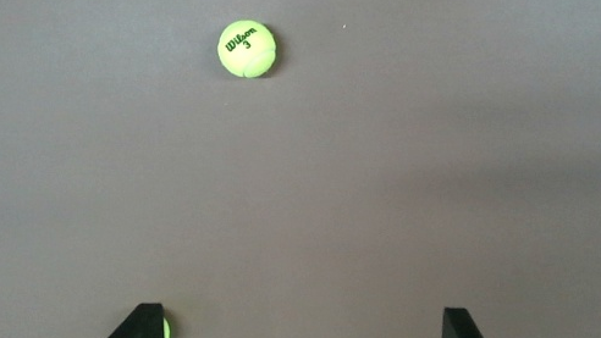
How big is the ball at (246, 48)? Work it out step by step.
True size ≈ 7.0 cm
Edges: (216, 48), (276, 48)
Size in pixels = 276 - 216 = 60 px
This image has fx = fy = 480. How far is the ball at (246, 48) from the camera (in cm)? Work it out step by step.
Depth = focal length * true size / size in pixels = 480 * 7.0 / 60 = 56.0 cm
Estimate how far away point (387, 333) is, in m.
0.687
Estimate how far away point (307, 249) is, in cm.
66.3
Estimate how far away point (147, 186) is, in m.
0.648
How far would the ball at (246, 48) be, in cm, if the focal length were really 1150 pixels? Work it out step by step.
Depth = focal length * true size / size in pixels = 1150 * 7.0 / 60 = 134.2 cm
